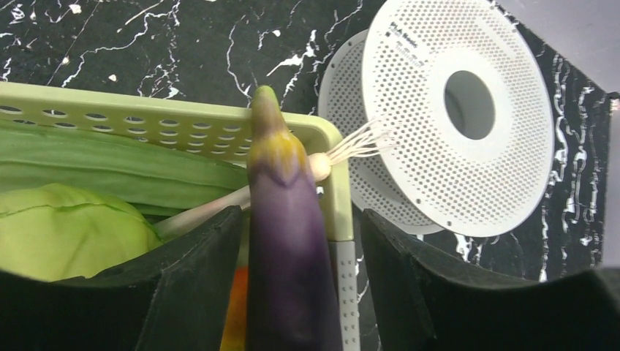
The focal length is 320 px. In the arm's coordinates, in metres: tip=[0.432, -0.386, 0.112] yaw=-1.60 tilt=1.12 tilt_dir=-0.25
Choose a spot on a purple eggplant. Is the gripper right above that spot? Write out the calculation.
Purple eggplant: at (289, 242)
Going straight down, the gripper lands at: (299, 216)
Offset right in the picture ≈ -0.011 m
Offset up in the picture ≈ -0.011 m
Picture right, in the arm's axes = (cos(yaw), sin(yaw)) = (cos(-1.60), sin(-1.60)) = (-0.029, -1.000)
Picture up, in the arm's axes = (-sin(yaw), cos(yaw)) = (1.000, -0.029)
Move = offset right × picture right + offset up × picture up = -0.011 × (-0.029, -1.000) + (-0.011) × (1.000, -0.029) = (-0.011, 0.011) m
Target = tip + move = (0.432, -0.386) + (-0.011, 0.011) = (0.421, -0.375) m
Length of the move = √((-0.011)² + 0.011²) = 0.016 m
Lined up (within 0.02 m)? 0.016 < 0.02, so yes
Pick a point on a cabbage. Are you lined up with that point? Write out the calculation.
Cabbage: at (66, 226)
Going straight down, the gripper lands at: (299, 216)
Offset right in the picture ≈ -0.087 m
Offset up in the picture ≈ -0.007 m
Picture right, in the arm's axes = (cos(yaw), sin(yaw)) = (cos(-1.60), sin(-1.60)) = (-0.029, -1.000)
Picture up, in the arm's axes = (-sin(yaw), cos(yaw)) = (1.000, -0.029)
Move = offset right × picture right + offset up × picture up = -0.087 × (-0.029, -1.000) + (-0.007) × (1.000, -0.029) = (-0.004, 0.087) m
Target = tip + move = (0.432, -0.386) + (-0.004, 0.087) = (0.428, -0.299) m
Length of the move = √((-0.004)² + 0.087²) = 0.087 m
Lined up (within 0.02 m)? 0.087 ≥ 0.02, so no
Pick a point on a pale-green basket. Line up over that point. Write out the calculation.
Pale-green basket: at (168, 124)
Going straight down, the gripper lands at: (299, 216)
Offset right in the picture ≈ -0.060 m
Offset up in the picture ≈ 0.043 m
Picture right, in the arm's axes = (cos(yaw), sin(yaw)) = (cos(-1.60), sin(-1.60)) = (-0.029, -1.000)
Picture up, in the arm's axes = (-sin(yaw), cos(yaw)) = (1.000, -0.029)
Move = offset right × picture right + offset up × picture up = -0.060 × (-0.029, -1.000) + 0.043 × (1.000, -0.029) = (0.045, 0.059) m
Target = tip + move = (0.432, -0.386) + (0.045, 0.059) = (0.477, -0.327) m
Length of the move = √(0.045² + 0.059²) = 0.074 m
Lined up before the move (within 0.02 m)? 0.074 ≥ 0.02, so no
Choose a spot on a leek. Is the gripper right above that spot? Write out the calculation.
Leek: at (110, 171)
Going straight down, the gripper lands at: (299, 216)
Offset right in the picture ≈ -0.083 m
Offset up in the picture ≈ 0.020 m
Picture right, in the arm's axes = (cos(yaw), sin(yaw)) = (cos(-1.60), sin(-1.60)) = (-0.029, -1.000)
Picture up, in the arm's axes = (-sin(yaw), cos(yaw)) = (1.000, -0.029)
Move = offset right × picture right + offset up × picture up = -0.083 × (-0.029, -1.000) + 0.020 × (1.000, -0.029) = (0.022, 0.082) m
Target = tip + move = (0.432, -0.386) + (0.022, 0.082) = (0.454, -0.304) m
Length of the move = √(0.022² + 0.082²) = 0.085 m
Lined up (within 0.02 m)? 0.085 ≥ 0.02, so no
